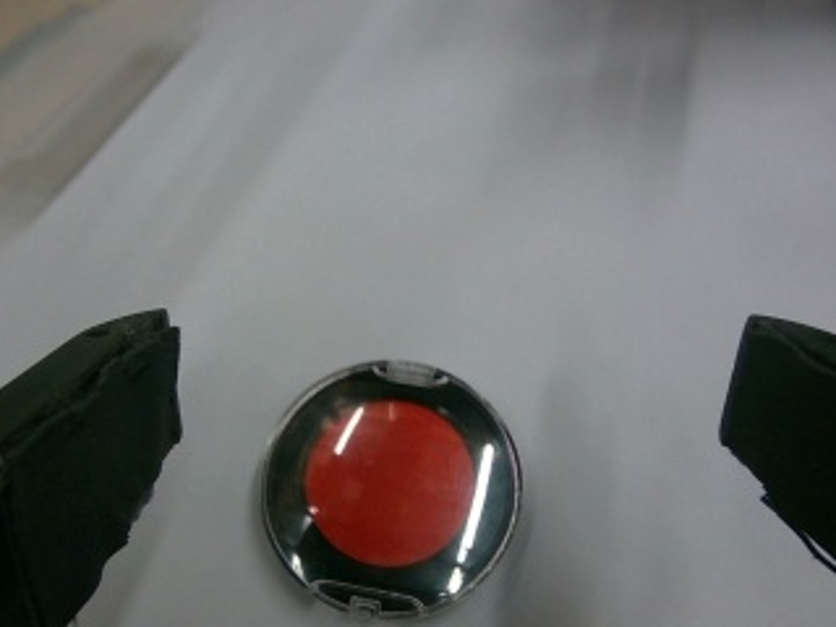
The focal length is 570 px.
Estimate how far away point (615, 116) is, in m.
0.22
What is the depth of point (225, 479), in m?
0.14
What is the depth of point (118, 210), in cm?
19.6
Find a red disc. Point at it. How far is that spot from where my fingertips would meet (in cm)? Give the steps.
Where the fingertips would meet: at (445, 351), depth ≈ 11.4 cm
Red disc: at (390, 466), depth ≈ 13.5 cm
Ahead = object depth − fingertip depth = 13.5 − 11.4 = 2.1 cm
Right of the fingertips ≈ -1.1 cm
Down from the fingertips ≈ 2.9 cm
Distance = √(ahead² + right² + down²) = √(2.1² + (-1.1)² + 2.9²) = 3.7 cm
